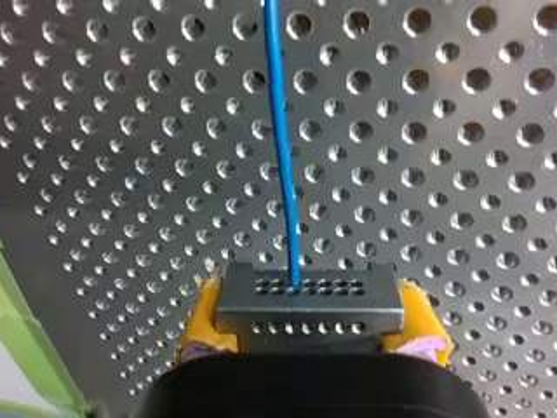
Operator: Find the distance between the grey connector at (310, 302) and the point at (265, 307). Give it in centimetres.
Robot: 1.0 centimeters
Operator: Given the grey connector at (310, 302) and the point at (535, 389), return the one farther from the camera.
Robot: the point at (535, 389)
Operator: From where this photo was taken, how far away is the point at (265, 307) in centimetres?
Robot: 11.3 centimeters
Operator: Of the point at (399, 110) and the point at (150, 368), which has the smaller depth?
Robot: the point at (399, 110)
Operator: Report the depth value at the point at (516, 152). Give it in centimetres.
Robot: 19.1 centimeters
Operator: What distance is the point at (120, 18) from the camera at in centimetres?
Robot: 20.2 centimeters
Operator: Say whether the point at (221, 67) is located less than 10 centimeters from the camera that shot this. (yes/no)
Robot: no
